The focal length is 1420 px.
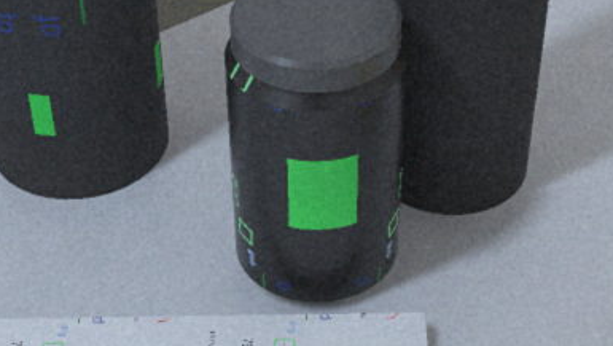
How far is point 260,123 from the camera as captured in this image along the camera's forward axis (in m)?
0.558

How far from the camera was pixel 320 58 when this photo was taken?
537 millimetres

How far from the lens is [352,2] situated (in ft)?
1.848

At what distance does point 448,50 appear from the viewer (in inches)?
23.68

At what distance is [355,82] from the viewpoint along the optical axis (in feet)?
1.782

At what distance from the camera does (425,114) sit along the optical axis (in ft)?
2.060

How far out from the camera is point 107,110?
0.646m

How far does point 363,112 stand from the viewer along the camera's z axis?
0.551 metres

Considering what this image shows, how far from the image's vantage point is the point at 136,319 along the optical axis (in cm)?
60.1
